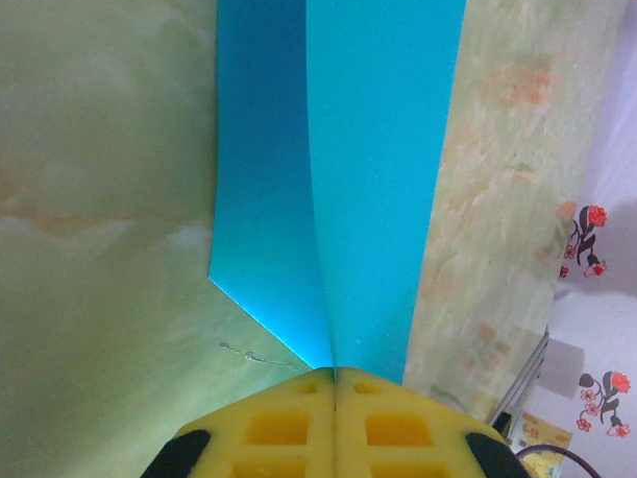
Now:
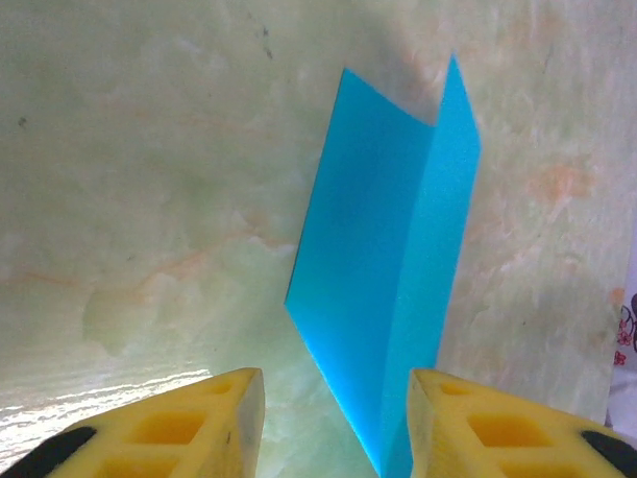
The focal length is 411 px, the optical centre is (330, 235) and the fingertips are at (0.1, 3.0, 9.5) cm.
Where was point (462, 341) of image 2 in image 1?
[424, 303]
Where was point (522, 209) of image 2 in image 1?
[502, 121]
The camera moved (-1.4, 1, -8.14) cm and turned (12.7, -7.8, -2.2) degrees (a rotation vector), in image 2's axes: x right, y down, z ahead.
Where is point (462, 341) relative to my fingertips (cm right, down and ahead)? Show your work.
Same point in image 1: (424, 303)
Lens distortion: small
With the camera's turn undone = (424, 303) rotated by (-12.7, 7.8, 2.2) degrees = (489, 413)
Disparity in y = 413 - 341 = 72 px
Pixels from centre = 413 - 235 = 178 px
Depth = (focal length * move down - pixels from centre * move ahead) / disparity = (411 * 1 - 178 * (-8.14)) / 72 = (411 - (-1448.92)) / 72 = 1859.92 / 72 = 25.8 cm
Right of the camera = (x - centre x) * depth / focal length = (462 - 330) * 25.8 / 411 = 8.3 cm
Down from the camera = (y - centre y) * depth / focal length = (341 - 235) * 25.8 / 411 = 6.7 cm
Offset = (right, down, depth) - fingertips = (8.3, 6.7, 25.8) - (0.1, 3.0, 9.5) = (8.2, 3.7, 16.3) cm
Between the fingers? no
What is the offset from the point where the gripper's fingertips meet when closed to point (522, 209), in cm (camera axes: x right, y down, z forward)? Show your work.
Same point in image 1: (502, 121)
Lens distortion: small
With the camera's turn undone = (502, 121) rotated by (-12.7, 7.8, 2.2) degrees = (567, 218)
Disparity in x = 567 - 522 = 45 px
Pixels from centre = 567 - 330 = 237 px
Depth = (focal length * move right - pixels from centre * move ahead) / disparity = (411 * (-1.4) - 237 * (-8.14)) / 45 = (-575.4 - (-1929.18)) / 45 = 1353.78 / 45 = 30.1 cm
Right of the camera = (x - centre x) * depth / focal length = (522 - 330) * 30.1 / 411 = 14.1 cm
Down from the camera = (y - centre y) * depth / focal length = (209 - 235) * 30.1 / 411 = -1.9 cm
Offset = (right, down, depth) - fingertips = (14.1, -1.9, 30.1) - (0.1, 3.0, 9.5) = (14.0, -4.9, 20.6) cm
Between the fingers? no
